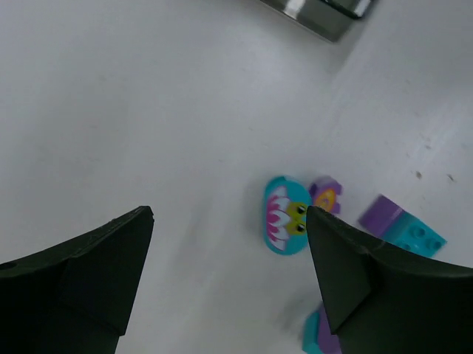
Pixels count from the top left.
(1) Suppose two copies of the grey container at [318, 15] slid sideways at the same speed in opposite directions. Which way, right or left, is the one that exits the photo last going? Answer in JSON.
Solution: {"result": "left"}
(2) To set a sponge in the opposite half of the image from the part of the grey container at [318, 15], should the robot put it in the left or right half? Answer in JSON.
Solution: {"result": "left"}
